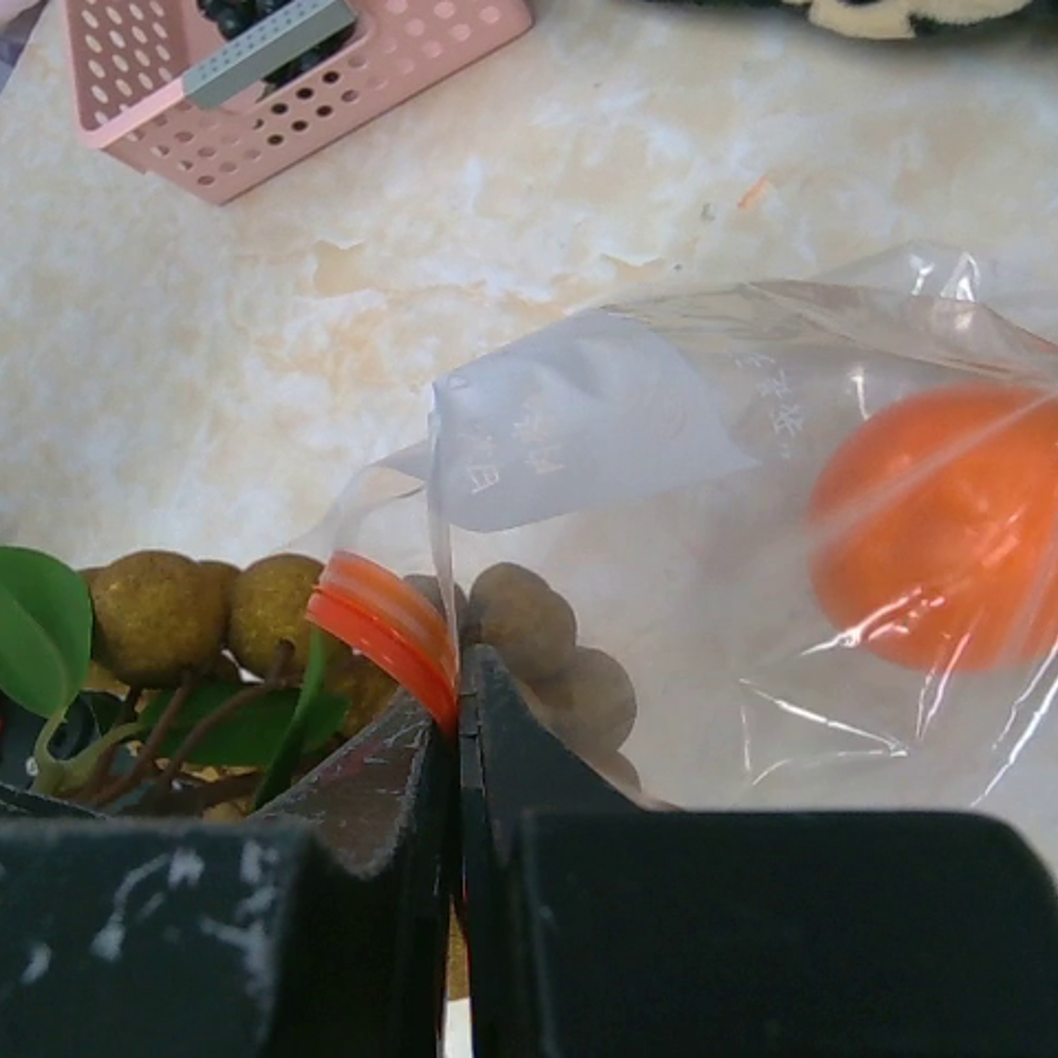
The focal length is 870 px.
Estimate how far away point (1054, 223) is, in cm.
29.0
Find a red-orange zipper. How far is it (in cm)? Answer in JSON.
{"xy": [380, 618], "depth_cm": 11.3}
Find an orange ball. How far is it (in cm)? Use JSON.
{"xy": [970, 519], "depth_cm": 24.6}
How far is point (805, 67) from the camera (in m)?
0.333
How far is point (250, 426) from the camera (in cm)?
43.0
